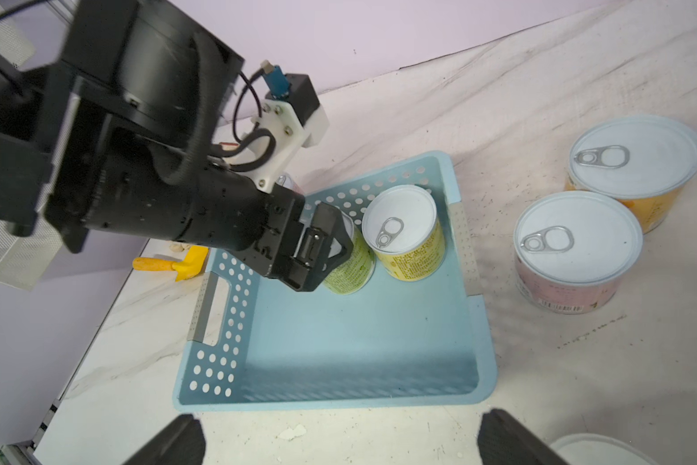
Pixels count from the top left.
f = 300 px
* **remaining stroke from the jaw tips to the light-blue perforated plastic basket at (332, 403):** 9.1cm
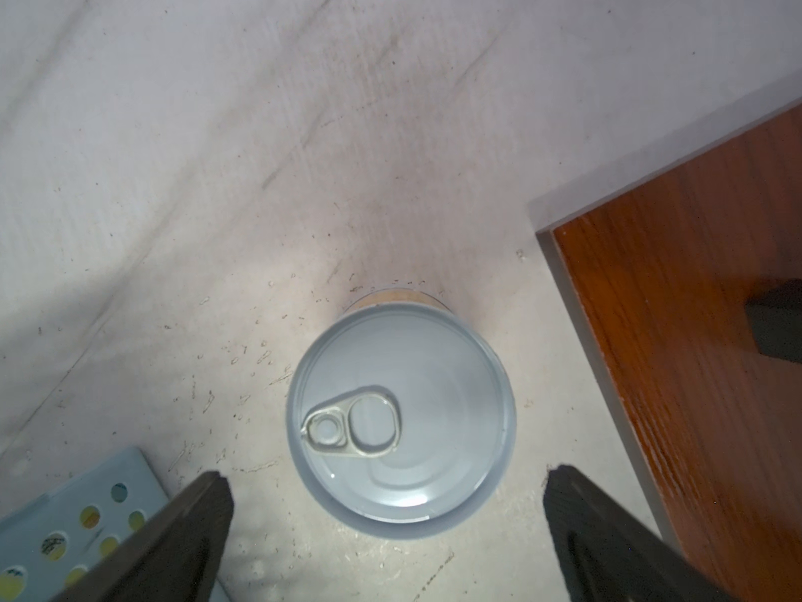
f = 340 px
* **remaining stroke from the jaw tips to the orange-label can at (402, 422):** 2.1cm
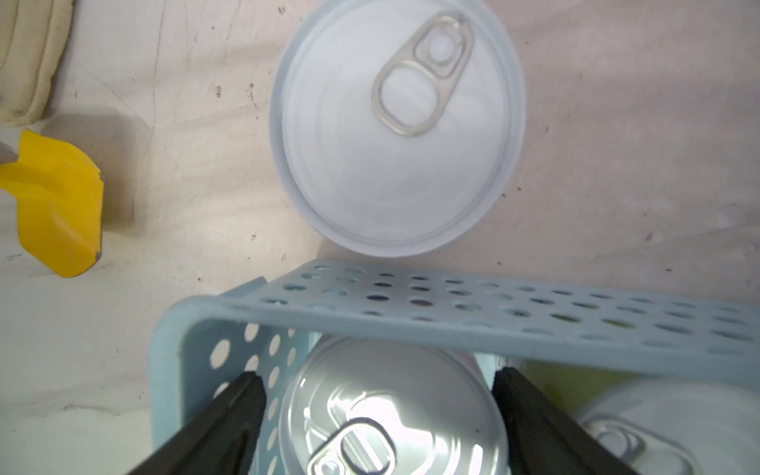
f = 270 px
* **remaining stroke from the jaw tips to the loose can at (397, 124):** 2.2cm
